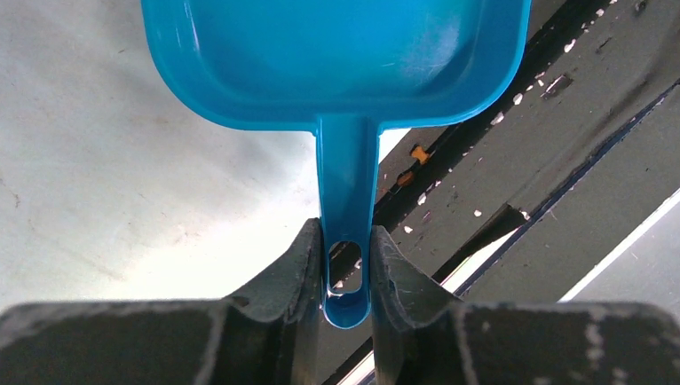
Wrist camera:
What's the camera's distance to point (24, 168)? Point (24, 168) sits about 6.3 in away.
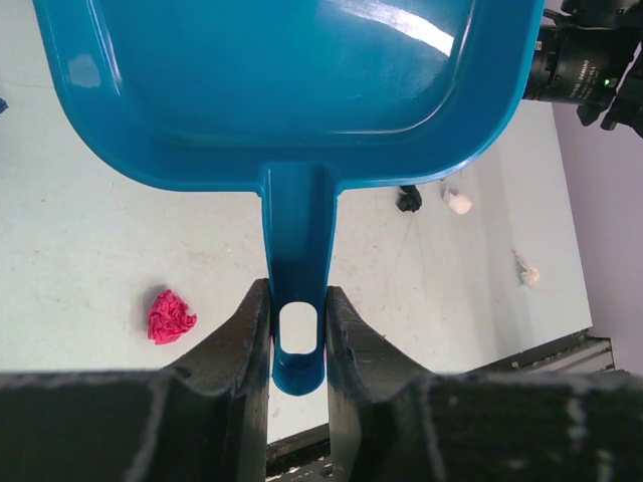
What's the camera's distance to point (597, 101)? Point (597, 101) sits about 13.2 in away.
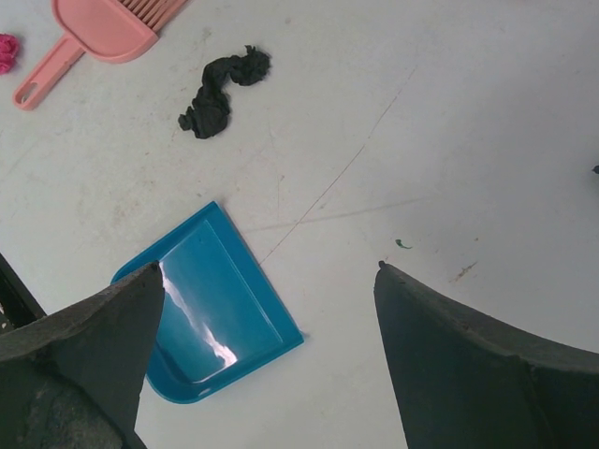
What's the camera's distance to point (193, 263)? Point (193, 263) sits about 12.4 in away.
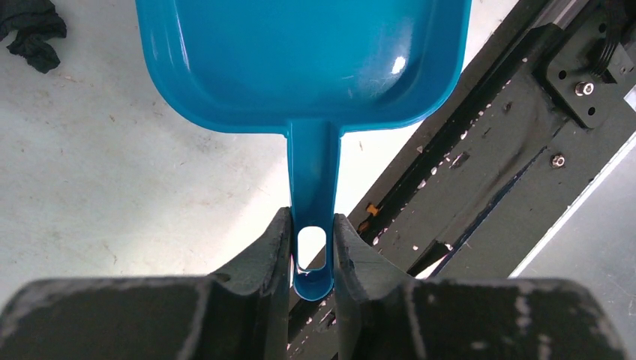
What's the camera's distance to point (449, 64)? Point (449, 64) sits about 5.0 in away.
